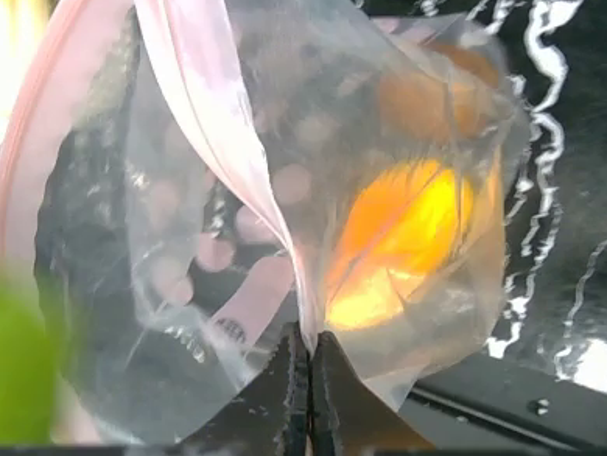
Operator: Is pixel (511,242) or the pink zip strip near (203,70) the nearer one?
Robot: the pink zip strip near (203,70)
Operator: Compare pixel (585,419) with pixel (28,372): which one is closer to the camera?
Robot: pixel (28,372)
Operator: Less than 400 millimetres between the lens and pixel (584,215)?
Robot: yep
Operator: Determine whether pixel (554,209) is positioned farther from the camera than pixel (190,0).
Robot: yep
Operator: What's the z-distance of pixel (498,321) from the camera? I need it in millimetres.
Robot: around 354 millimetres
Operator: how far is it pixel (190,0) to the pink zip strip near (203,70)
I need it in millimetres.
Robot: around 12 millimetres
